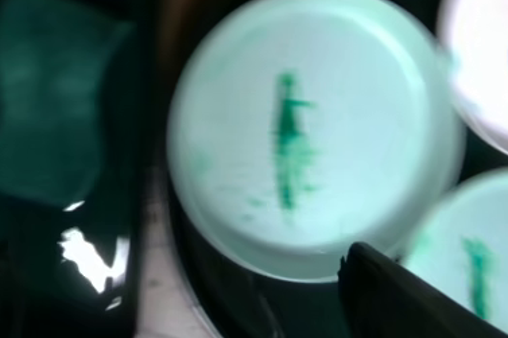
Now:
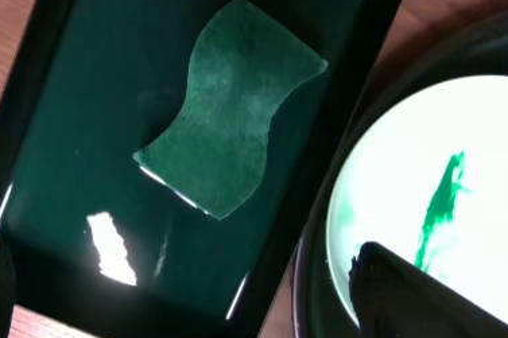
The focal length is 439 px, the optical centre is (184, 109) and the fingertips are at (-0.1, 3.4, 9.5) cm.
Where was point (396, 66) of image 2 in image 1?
[202, 5]
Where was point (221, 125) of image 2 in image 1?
[40, 116]
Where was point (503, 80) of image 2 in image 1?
out of view
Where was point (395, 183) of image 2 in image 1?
[235, 118]
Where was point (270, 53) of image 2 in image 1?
[63, 31]
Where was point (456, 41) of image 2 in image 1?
out of view
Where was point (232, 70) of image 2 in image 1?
[31, 60]
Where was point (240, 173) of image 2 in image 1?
[76, 157]
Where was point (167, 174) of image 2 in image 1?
[3, 180]
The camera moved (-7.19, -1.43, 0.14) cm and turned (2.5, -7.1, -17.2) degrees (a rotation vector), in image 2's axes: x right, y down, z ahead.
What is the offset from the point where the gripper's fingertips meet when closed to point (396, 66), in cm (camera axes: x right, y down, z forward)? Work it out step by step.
In image 1: (202, 5)
Lens distortion: small
With the camera's turn undone = (202, 5) rotated by (-2.5, 7.1, 17.2) degrees = (283, 41)
Shift in x = 283 - 396 = -113 px
Pixels from centre = 283 - 184 = 99 px
Depth = (focal length * move right - pixels from centre * move ahead) / shift = (439 * (-7.19) - 99 * 0.14) / (-113) = (-3156.41 - 13.86) / (-113) = -3170.27 / (-113) = 28.1 cm
Right of the camera = (x - centre x) * depth / focal length = (396 - 184) * 28.1 / 439 = 13.6 cm
Down from the camera = (y - centre y) * depth / focal length = (66 - 109) * 28.1 / 439 = -2.8 cm
From the fingertips = (right, down, depth) - fingertips = (13.6, -2.8, 28.1) - (-0.1, 3.4, 9.5) = (13.7, -6.2, 18.6) cm
Would closing now pinch that exact spot? no
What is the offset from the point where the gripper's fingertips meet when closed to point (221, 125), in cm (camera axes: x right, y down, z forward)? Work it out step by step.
In image 1: (40, 116)
Lens distortion: small
With the camera's turn undone = (40, 116) rotated by (-2.5, 7.1, 17.2) degrees = (99, 101)
Shift in x = 99 - 221 = -122 px
Pixels from centre = 99 - 184 = -85 px
Depth = (focal length * move right - pixels from centre * move ahead) / shift = (439 * (-7.19) - (-85) * 0.14) / (-122) = (-3156.41 - (-11.9)) / (-122) = -3144.51 / (-122) = 25.8 cm
Right of the camera = (x - centre x) * depth / focal length = (221 - 184) * 25.8 / 439 = 2.2 cm
Down from the camera = (y - centre y) * depth / focal length = (125 - 109) * 25.8 / 439 = 0.9 cm
From the fingertips = (right, down, depth) - fingertips = (2.2, 0.9, 25.8) - (-0.1, 3.4, 9.5) = (2.3, -2.5, 16.3) cm
Would closing now pinch that exact spot? no
